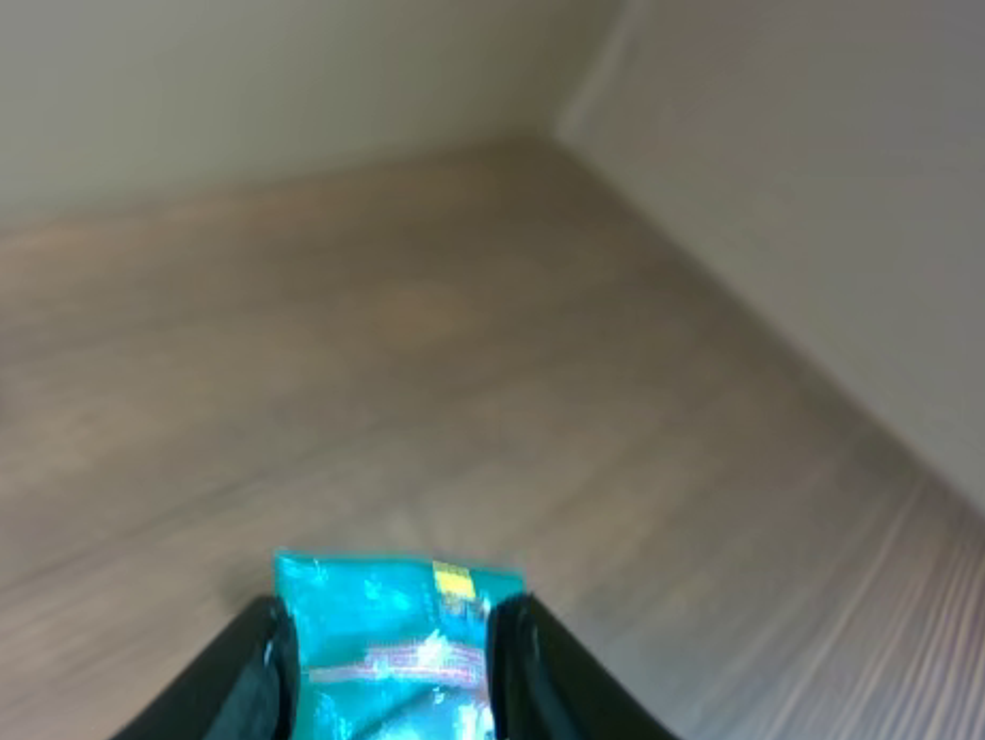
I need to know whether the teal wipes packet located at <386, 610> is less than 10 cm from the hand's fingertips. no
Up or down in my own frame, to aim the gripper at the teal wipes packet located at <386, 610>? down
